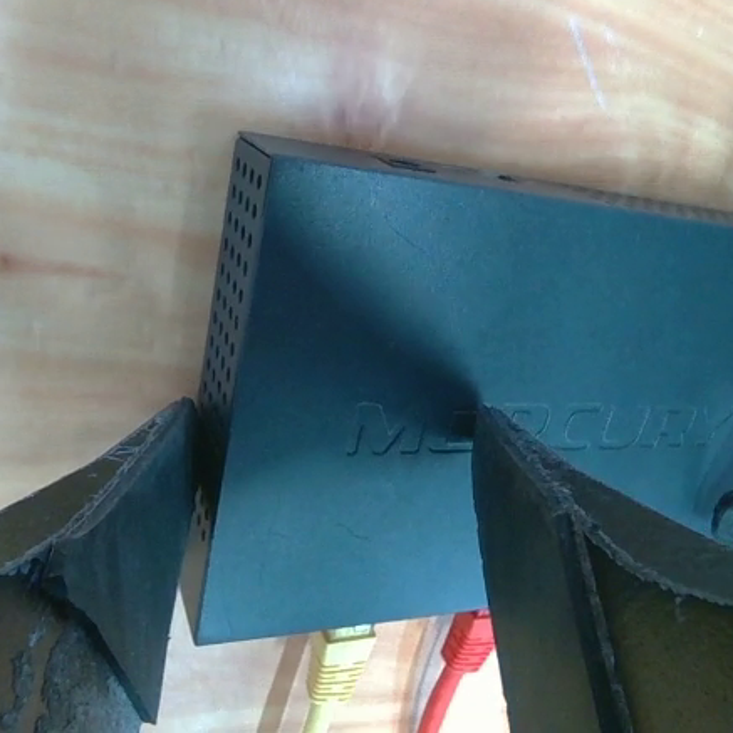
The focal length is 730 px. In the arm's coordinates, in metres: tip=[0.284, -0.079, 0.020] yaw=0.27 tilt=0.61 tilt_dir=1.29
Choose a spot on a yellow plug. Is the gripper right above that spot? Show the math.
Yellow plug: at (341, 644)
Spot straight below the gripper: (334, 421)
Error right in the picture: about 0.003 m
Error up in the picture: about -0.063 m
Picture right, in the arm's axes = (cos(yaw), sin(yaw)) = (cos(0.27), sin(0.27)) = (0.964, 0.267)
Picture up, in the arm's axes = (-sin(yaw), cos(yaw)) = (-0.267, 0.964)
Move = error right * picture right + error up * picture up = 0.003 * (0.964, 0.267) + (-0.063) * (-0.267, 0.964) = (0.020, -0.060) m
Target = tip + move = (0.284, -0.079) + (0.020, -0.060) = (0.304, -0.139) m
Length of the move = sqrt(0.020^2 + (-0.060)^2) = 0.063 m
Lined up (within 0.02 m)? 0.063 >= 0.02, so no
